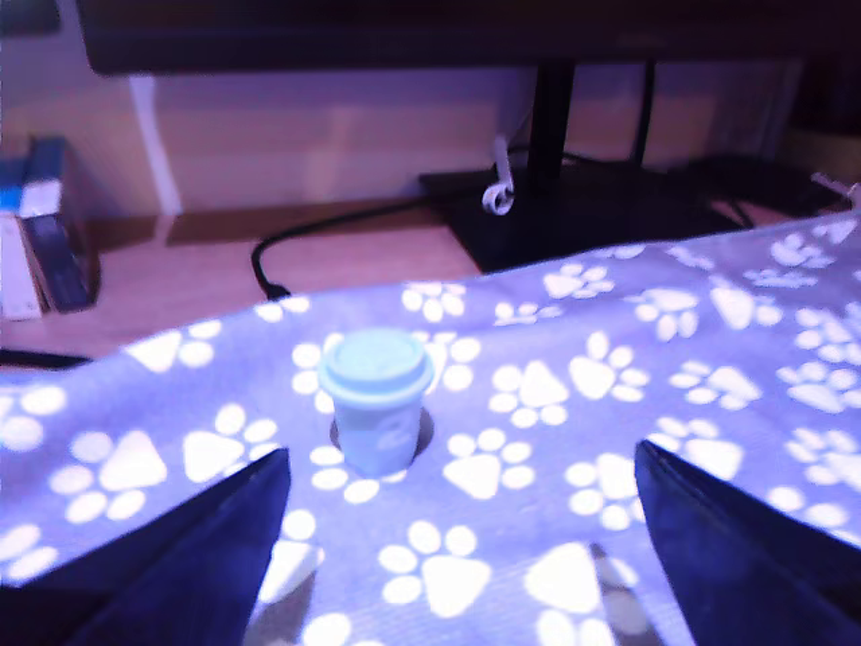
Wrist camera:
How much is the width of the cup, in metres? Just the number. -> 0.031
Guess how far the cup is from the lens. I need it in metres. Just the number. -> 0.180
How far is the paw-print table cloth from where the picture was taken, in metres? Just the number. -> 0.265
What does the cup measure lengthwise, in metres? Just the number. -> 0.047
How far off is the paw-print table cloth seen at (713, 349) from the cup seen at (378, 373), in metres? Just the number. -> 0.162
